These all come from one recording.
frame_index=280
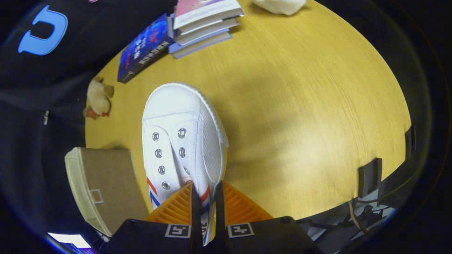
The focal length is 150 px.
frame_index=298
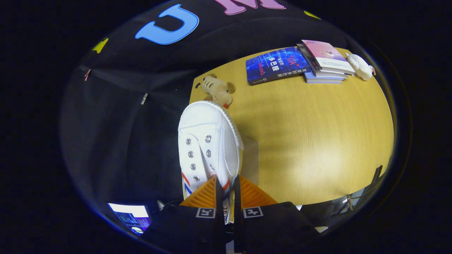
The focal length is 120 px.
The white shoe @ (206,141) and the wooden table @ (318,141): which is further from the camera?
In terms of distance to the camera, between the white shoe @ (206,141) and the wooden table @ (318,141) the larger belongs to the wooden table.
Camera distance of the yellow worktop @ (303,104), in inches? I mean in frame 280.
From where the picture was taken, the yellow worktop @ (303,104) is about 10 inches away.
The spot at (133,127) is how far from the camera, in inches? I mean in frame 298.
The spot at (133,127) sits 27 inches from the camera.
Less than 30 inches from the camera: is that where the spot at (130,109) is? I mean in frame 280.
yes
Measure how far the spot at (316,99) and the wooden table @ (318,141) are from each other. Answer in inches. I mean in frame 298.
The 3D distance between the spot at (316,99) and the wooden table @ (318,141) comes to 7 inches.
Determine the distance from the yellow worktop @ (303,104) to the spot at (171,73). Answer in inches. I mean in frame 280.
The distance from the yellow worktop @ (303,104) to the spot at (171,73) is 13 inches.
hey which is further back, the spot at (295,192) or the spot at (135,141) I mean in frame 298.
Ranking the spot at (295,192) and the spot at (135,141) by depth, the farther comes out as the spot at (135,141).
